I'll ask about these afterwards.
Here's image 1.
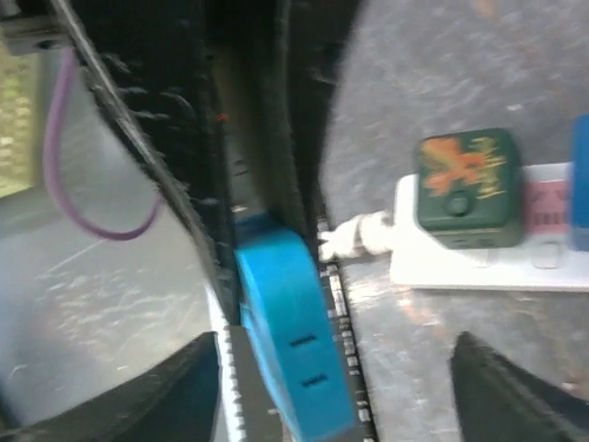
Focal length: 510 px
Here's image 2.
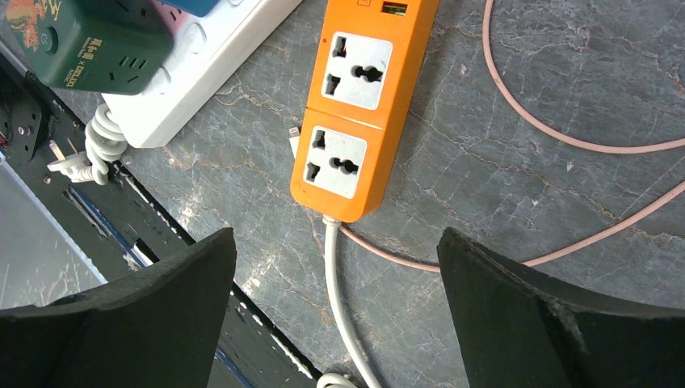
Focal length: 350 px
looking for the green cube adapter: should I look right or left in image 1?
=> right
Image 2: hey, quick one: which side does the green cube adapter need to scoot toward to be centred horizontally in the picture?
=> right
